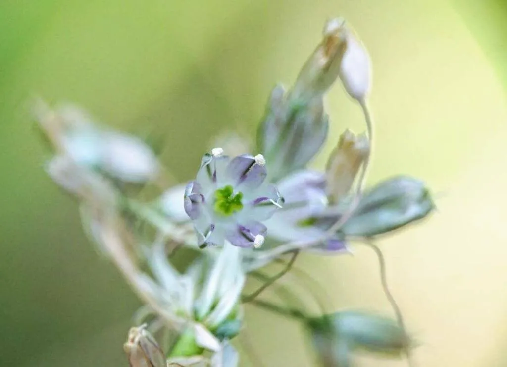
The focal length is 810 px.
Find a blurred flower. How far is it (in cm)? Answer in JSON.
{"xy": [302, 108], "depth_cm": 5.8}
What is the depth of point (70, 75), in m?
0.061
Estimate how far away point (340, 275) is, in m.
0.057
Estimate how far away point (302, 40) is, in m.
0.059
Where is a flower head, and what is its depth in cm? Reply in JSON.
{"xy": [231, 200], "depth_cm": 5.6}
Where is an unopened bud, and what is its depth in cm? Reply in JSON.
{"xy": [356, 336], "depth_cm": 5.6}
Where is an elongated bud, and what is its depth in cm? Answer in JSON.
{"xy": [112, 154], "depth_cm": 6.1}
